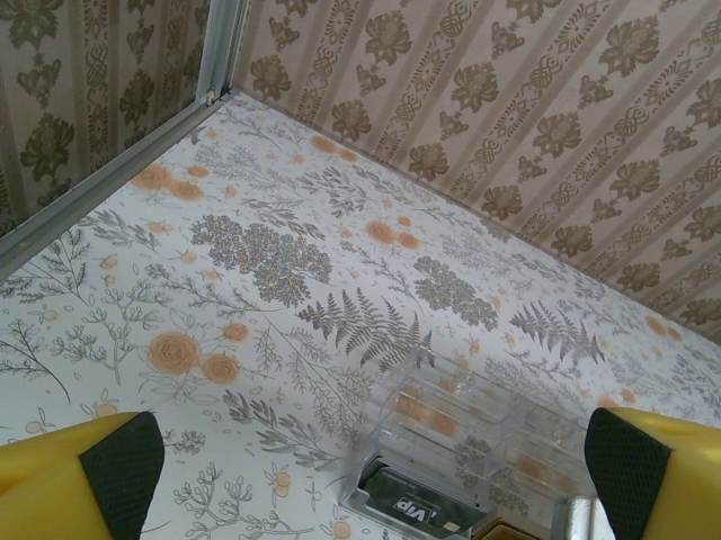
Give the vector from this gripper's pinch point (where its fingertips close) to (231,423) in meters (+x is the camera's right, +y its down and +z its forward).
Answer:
(-0.107, 0.087, 0.253)

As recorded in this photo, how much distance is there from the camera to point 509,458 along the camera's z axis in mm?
433

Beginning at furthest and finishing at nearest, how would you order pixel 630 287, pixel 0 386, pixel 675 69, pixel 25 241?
pixel 630 287
pixel 675 69
pixel 25 241
pixel 0 386

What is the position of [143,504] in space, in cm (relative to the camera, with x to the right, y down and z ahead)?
(-4.5, 4.8, 8.8)

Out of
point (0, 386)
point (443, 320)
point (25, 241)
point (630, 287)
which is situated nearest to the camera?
point (0, 386)

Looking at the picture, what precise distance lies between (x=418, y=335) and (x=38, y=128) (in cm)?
42.3

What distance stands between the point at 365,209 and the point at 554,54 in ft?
1.061

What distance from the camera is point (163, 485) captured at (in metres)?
0.300

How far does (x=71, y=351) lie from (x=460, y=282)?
431 mm

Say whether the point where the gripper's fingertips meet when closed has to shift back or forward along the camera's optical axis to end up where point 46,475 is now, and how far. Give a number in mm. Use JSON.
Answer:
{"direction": "back", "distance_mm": 28}

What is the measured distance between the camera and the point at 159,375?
347 mm

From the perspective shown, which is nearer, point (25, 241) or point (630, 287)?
point (25, 241)

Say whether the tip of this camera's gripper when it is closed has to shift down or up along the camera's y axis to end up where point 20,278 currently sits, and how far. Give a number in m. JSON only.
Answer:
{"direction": "up", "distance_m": 0.028}

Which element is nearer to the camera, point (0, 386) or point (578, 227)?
point (0, 386)

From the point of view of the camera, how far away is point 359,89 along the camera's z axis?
2.177ft

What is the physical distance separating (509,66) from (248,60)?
38.8 centimetres

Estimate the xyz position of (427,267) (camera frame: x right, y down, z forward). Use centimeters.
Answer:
(8.2, -0.5, 57.2)

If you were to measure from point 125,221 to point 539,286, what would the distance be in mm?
548

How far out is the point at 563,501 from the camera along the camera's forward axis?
0.241m

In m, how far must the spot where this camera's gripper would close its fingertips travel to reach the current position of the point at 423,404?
0.356

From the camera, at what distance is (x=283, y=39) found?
0.641 metres

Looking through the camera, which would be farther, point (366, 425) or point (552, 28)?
point (552, 28)

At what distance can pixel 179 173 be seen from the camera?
50.0 centimetres

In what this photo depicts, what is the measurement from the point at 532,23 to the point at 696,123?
265mm

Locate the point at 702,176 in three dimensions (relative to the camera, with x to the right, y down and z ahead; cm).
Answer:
(49.1, -13.8, 63.0)

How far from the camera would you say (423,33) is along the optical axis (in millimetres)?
595

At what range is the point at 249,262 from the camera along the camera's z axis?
1.504 feet
